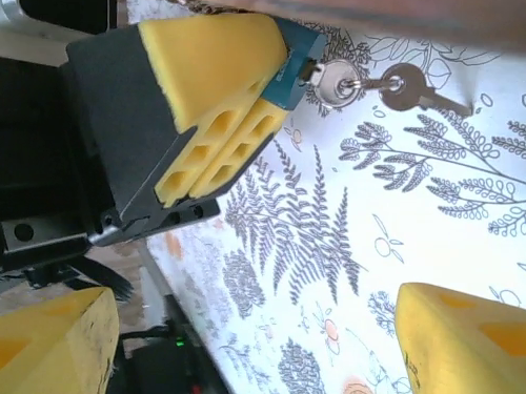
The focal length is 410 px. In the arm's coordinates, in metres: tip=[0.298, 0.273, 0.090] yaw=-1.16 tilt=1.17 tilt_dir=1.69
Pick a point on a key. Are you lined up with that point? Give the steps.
Key: pixel (410, 90)
Going straight down, the gripper lands at: (486, 242)
Error right in the picture: about -0.032 m
Error up in the picture: about 0.045 m
Picture right, in the arm's axes = (cos(yaw), sin(yaw)) = (cos(-1.16), sin(-1.16)) = (0.399, -0.917)
Picture up, in the arm's axes = (-sin(yaw), cos(yaw)) = (0.917, 0.399)
Move = error right * picture right + error up * picture up = -0.032 * (0.399, -0.917) + 0.045 * (0.917, 0.399) = (0.028, 0.047) m
Goal = tip + move = (0.298, 0.273) + (0.028, 0.047) = (0.326, 0.320) m
Length of the move = sqrt(0.028^2 + 0.047^2) = 0.055 m
Lined up (within 0.02 m)? 0.055 >= 0.02, so no
